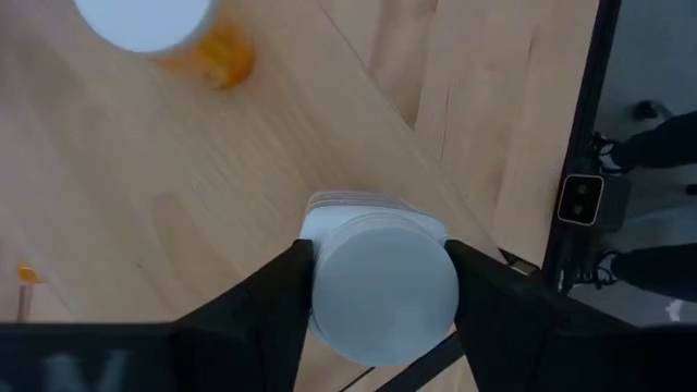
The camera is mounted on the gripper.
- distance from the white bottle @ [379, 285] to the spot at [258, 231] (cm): 10.7
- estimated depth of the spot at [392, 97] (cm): 32.4
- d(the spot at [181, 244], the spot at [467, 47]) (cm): 29.3
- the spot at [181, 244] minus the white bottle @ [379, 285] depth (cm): 9.0
